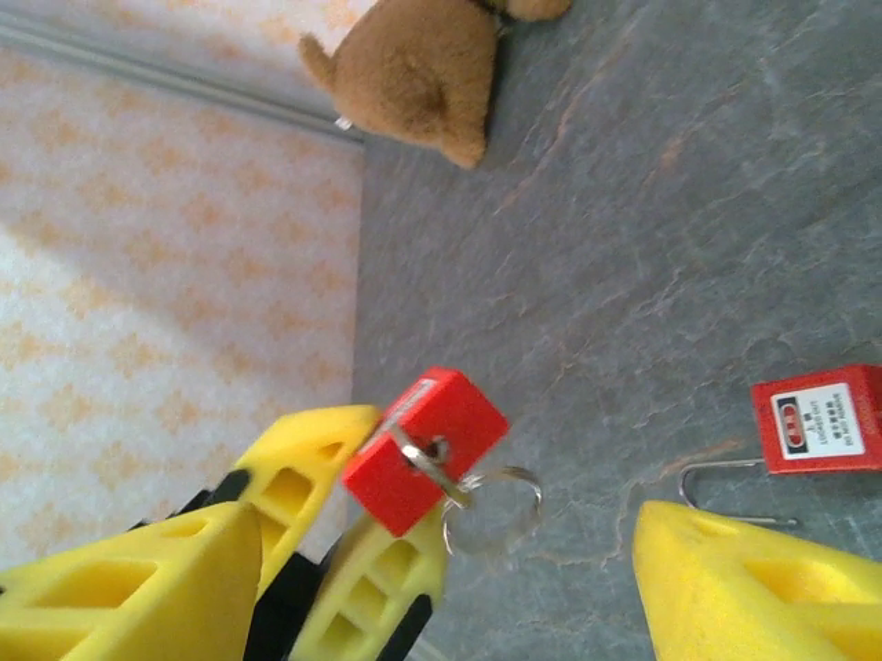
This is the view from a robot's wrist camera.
Prompt: In the camera frame (x right, y down, z forward), what are the coordinates of the brown plush teddy bear if the origin is placed at the point where the gripper's fingertips meet? Use cm.
Response: (-3.2, -24.3, 35.1)

Prompt: Could you estimate how far the red plastic padlock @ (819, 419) is from the gripper's fingertips in each direction? Please give signed x, y, z in cm, where the axes are x right, y down, z forward.
Response: (14.7, 0.2, 11.7)

